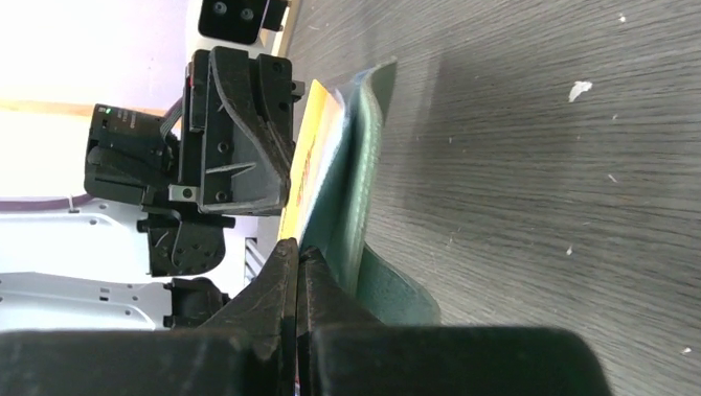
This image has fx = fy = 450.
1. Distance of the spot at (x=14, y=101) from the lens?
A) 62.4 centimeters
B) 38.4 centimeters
A)
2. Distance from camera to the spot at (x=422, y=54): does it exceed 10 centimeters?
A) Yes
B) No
A)
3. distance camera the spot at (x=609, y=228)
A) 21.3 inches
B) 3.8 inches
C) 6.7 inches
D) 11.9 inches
C)
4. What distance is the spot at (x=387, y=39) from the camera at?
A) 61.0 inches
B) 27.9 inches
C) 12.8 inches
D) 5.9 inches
C)
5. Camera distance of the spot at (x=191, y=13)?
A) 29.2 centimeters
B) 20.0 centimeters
A)
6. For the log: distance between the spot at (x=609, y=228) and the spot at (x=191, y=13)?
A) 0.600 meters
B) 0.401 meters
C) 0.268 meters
C)
